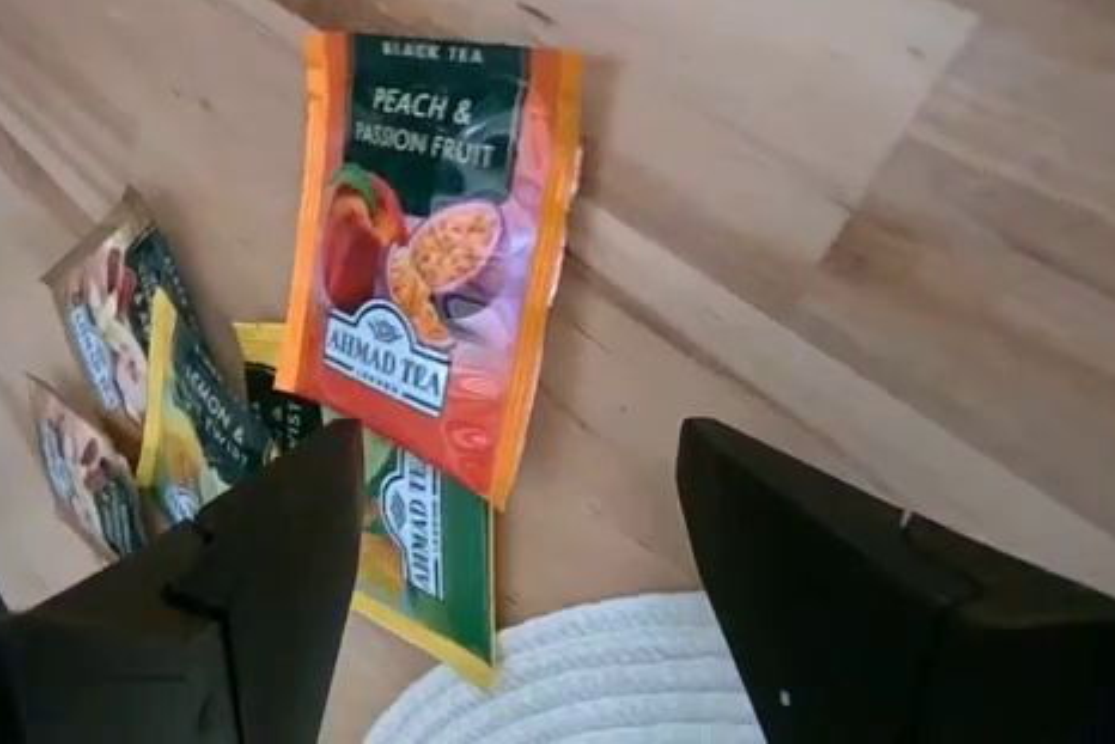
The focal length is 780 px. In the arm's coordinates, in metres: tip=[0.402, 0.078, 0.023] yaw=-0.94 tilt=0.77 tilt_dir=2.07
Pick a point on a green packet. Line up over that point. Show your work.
Green packet: pixel (424, 596)
Where the gripper would land: (630, 399)
Error right in the picture ≈ -0.039 m
Error up in the picture ≈ -0.052 m
Picture right, in the arm's axes = (cos(yaw), sin(yaw)) = (cos(-0.94), sin(-0.94)) = (0.590, -0.808)
Picture up, in the arm's axes = (-sin(yaw), cos(yaw)) = (0.808, 0.590)
Move = error right · picture right + error up · picture up = -0.039 · (0.590, -0.808) + (-0.052) · (0.808, 0.590) = (-0.065, 0.001) m
Target = tip + move = (0.402, 0.078) + (-0.065, 0.001) = (0.337, 0.079) m
Length of the move = √((-0.065)² + 0.001²) = 0.065 m
Already lined up (within 0.02 m)? 0.065 ≥ 0.02, so no
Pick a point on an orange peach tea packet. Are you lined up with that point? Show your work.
Orange peach tea packet: pixel (443, 118)
Where the gripper would land: (630, 399)
Error right in the picture ≈ -0.036 m
Error up in the picture ≈ 0.044 m
Picture right, in the arm's axes = (cos(yaw), sin(yaw)) = (cos(-0.94), sin(-0.94)) = (0.590, -0.808)
Picture up, in the arm's axes = (-sin(yaw), cos(yaw)) = (0.808, 0.590)
Move = error right · picture right + error up · picture up = -0.036 · (0.590, -0.808) + 0.044 · (0.808, 0.590) = (0.014, 0.055) m
Target = tip + move = (0.402, 0.078) + (0.014, 0.055) = (0.416, 0.133) m
Length of the move = √(0.014² + 0.055²) = 0.057 m
Lined up (within 0.02 m)? 0.057 ≥ 0.02, so no
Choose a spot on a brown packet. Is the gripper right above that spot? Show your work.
Brown packet: pixel (89, 470)
Where the gripper would land: (630, 399)
Error right in the picture ≈ -0.183 m
Error up in the picture ≈ -0.069 m
Picture right, in the arm's axes = (cos(yaw), sin(yaw)) = (cos(-0.94), sin(-0.94)) = (0.590, -0.808)
Picture up, in the arm's axes = (-sin(yaw), cos(yaw)) = (0.808, 0.590)
Move = error right · picture right + error up · picture up = -0.183 · (0.590, -0.808) + (-0.069) · (0.808, 0.590) = (-0.164, 0.107) m
Target = tip + move = (0.402, 0.078) + (-0.164, 0.107) = (0.238, 0.185) m
Length of the move = √((-0.164)² + 0.107²) = 0.196 m
Lined up (within 0.02 m)? 0.196 ≥ 0.02, so no
